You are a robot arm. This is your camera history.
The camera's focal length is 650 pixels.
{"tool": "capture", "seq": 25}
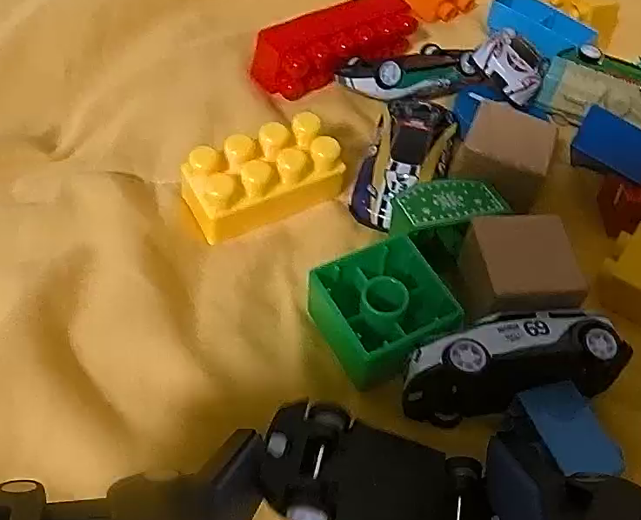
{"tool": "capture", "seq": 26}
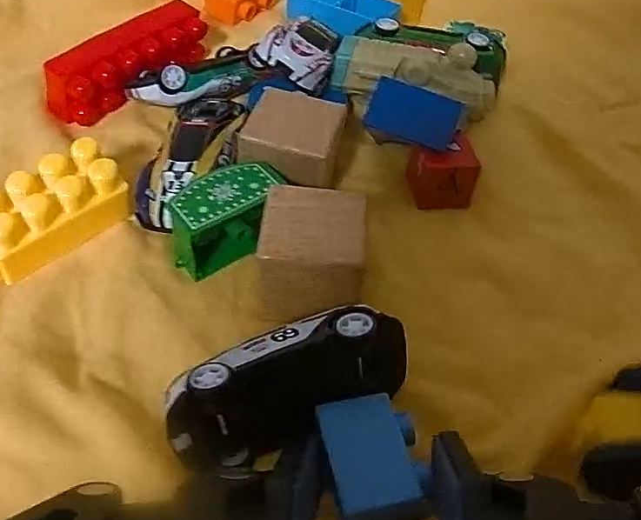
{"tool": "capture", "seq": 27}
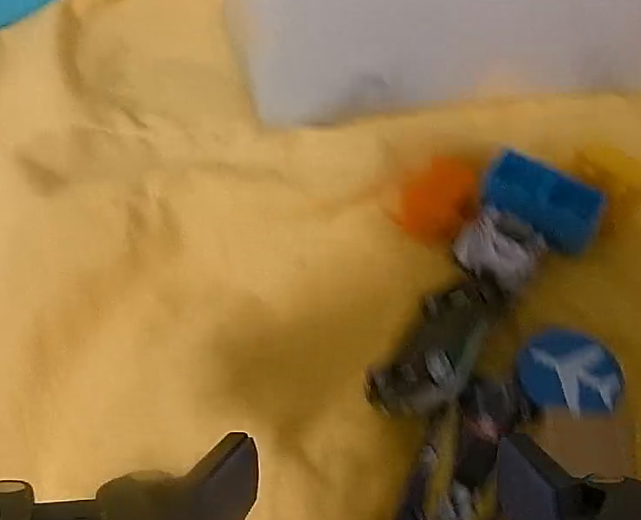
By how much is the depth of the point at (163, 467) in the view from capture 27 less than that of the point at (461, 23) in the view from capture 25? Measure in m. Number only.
0.111
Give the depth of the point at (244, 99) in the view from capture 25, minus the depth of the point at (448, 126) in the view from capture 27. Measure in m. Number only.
-0.060
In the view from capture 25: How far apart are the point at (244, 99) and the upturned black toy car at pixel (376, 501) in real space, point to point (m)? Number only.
0.157
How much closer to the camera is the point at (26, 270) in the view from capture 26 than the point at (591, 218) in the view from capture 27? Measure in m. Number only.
0.053
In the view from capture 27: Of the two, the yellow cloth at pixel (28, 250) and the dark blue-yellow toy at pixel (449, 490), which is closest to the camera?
dark blue-yellow toy
